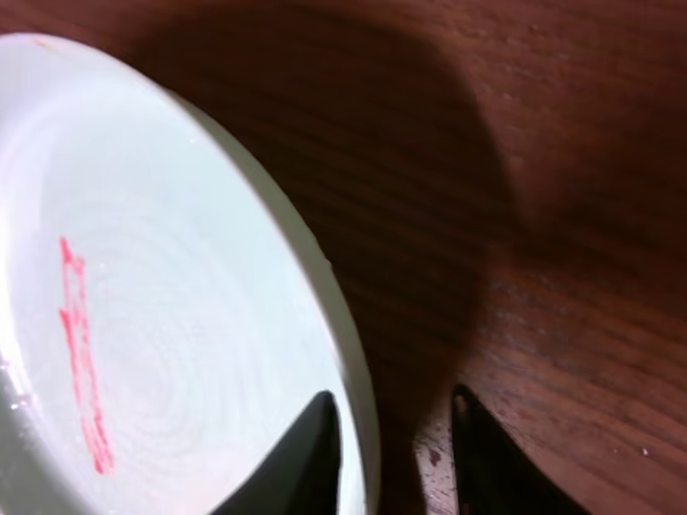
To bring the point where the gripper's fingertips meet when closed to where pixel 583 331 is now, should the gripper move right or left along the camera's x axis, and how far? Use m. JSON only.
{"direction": "right", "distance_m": 0.057}

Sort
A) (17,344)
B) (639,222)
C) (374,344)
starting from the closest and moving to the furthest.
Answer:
(639,222) → (374,344) → (17,344)

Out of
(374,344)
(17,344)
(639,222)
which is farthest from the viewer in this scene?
(17,344)

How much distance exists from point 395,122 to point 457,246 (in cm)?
4.0

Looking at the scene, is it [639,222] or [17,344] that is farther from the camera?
[17,344]

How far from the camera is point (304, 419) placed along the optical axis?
0.259 feet

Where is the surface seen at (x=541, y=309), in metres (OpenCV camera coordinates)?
(0.054, 0.014, 0.123)

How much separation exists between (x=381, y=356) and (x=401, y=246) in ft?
0.114

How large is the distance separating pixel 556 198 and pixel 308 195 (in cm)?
7.2

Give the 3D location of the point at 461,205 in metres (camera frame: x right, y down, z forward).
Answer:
(0.033, -0.015, 0.128)

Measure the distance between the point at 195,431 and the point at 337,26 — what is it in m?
0.140

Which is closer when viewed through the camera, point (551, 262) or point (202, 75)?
point (551, 262)

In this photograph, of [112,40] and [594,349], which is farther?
[112,40]

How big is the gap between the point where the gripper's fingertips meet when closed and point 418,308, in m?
0.048

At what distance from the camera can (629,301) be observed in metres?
0.115

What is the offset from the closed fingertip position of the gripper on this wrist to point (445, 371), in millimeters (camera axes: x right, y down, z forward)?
(23, -1, 41)

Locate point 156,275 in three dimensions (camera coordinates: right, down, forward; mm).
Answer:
(-61, 6, 158)

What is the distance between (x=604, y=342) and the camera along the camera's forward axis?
0.118 meters

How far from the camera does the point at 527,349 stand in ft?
0.413

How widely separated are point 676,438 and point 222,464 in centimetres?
13.8

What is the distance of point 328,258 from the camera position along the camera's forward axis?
146mm

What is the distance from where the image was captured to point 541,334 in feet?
0.407

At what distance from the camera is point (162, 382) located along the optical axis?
167 mm

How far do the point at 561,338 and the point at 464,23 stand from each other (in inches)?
3.53

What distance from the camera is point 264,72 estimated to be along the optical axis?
147 mm

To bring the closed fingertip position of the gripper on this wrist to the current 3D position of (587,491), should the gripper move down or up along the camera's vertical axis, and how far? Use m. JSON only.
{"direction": "down", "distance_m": 0.031}

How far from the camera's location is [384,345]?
0.465ft
